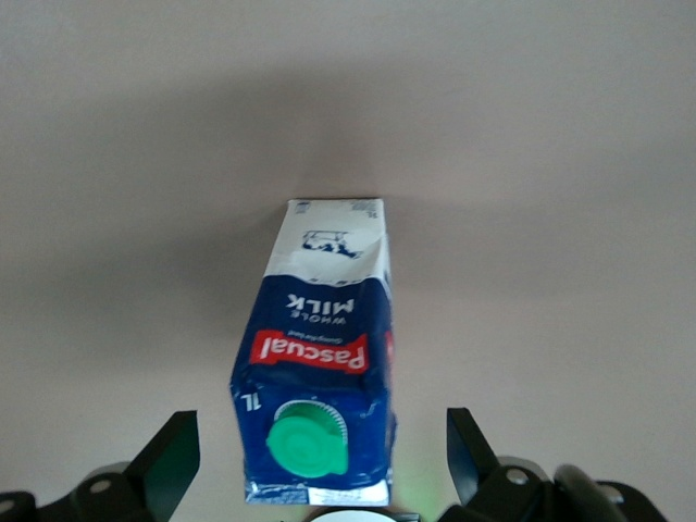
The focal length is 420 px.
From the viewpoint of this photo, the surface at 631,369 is 43 cm away.
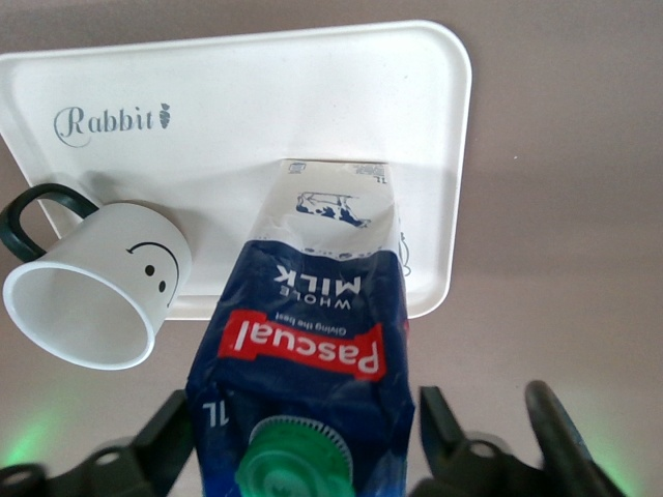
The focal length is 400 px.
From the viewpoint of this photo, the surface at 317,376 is 13 cm away.
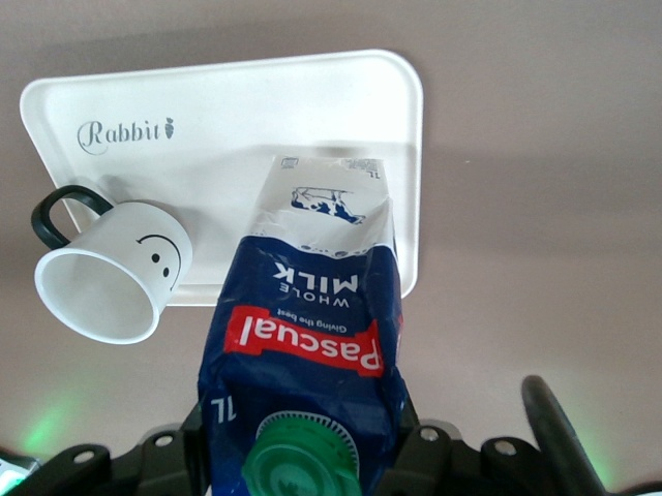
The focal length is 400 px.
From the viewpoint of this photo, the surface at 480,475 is 10 cm away.
